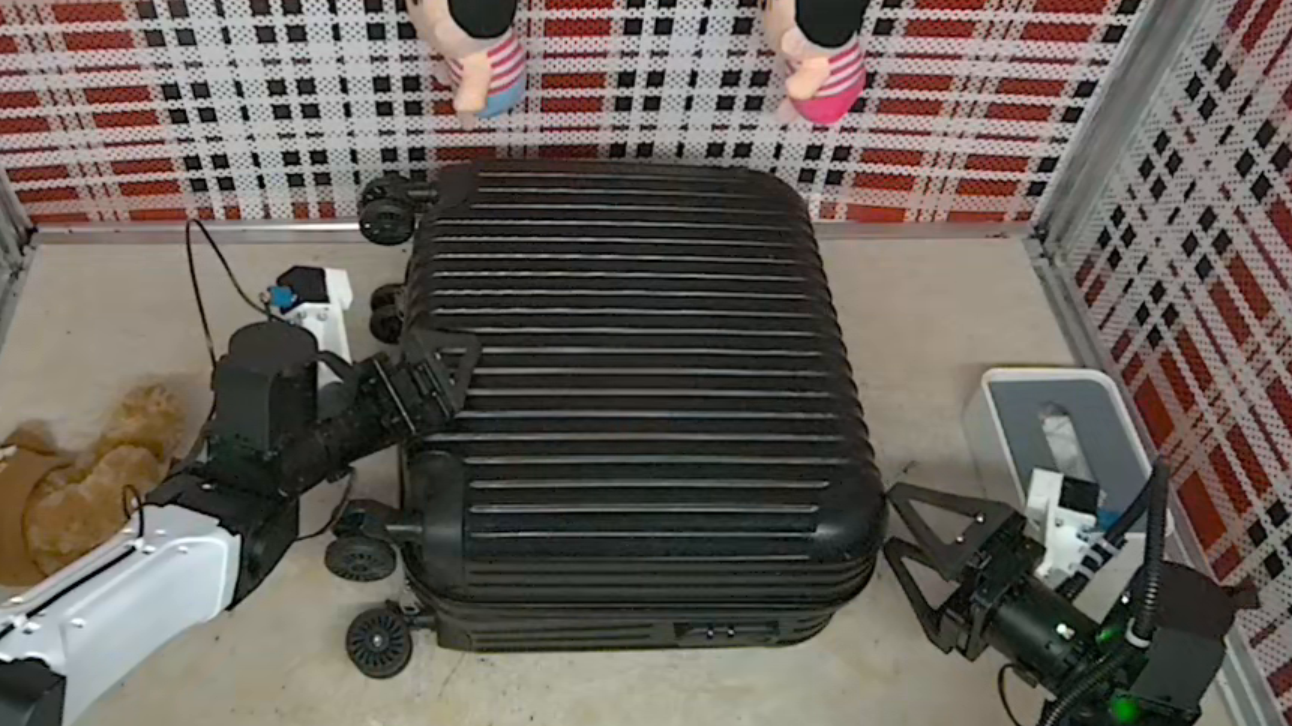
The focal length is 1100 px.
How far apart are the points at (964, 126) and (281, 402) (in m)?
0.855
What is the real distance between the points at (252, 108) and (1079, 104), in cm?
87.3
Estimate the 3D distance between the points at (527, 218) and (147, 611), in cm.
48.8
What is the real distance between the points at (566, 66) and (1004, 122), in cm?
47.9
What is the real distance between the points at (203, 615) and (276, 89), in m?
0.682
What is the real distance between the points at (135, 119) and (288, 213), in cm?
20.1
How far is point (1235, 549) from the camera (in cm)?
99.3
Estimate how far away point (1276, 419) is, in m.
0.938
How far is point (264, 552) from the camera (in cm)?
67.2
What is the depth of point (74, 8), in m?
1.058
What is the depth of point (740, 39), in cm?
111.1
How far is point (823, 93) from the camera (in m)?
1.010
